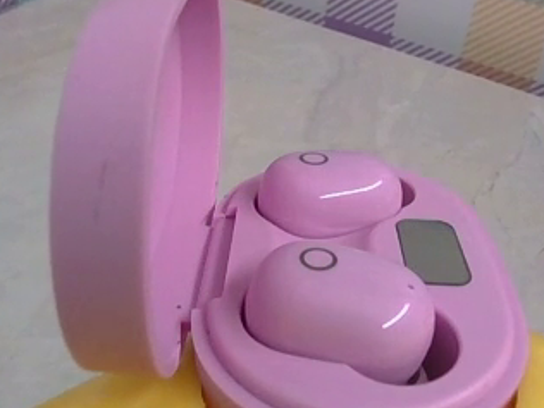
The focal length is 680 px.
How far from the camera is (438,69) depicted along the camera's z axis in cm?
71.4

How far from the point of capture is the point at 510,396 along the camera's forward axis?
0.226ft

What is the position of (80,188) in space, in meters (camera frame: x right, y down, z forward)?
(-0.015, -0.001, 0.057)

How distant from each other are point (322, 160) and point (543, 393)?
44 millimetres

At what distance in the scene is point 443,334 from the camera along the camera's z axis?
77mm

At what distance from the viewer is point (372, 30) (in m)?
0.803

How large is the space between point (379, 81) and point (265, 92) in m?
0.123

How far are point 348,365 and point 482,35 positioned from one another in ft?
2.416

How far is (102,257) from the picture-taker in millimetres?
58

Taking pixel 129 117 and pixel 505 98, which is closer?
pixel 129 117

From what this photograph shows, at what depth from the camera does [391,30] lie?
79.0 centimetres

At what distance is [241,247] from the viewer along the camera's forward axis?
3.50 inches

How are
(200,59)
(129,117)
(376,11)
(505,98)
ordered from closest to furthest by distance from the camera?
(129,117) < (200,59) < (505,98) < (376,11)

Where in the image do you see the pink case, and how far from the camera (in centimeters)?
(367, 383), 6.8 centimeters

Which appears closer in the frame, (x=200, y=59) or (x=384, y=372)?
(x=384, y=372)

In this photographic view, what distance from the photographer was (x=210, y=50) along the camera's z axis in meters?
0.100

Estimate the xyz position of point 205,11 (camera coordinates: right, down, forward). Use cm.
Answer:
(-0.9, -2.6, 9.2)

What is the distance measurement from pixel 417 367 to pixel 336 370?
0.010m
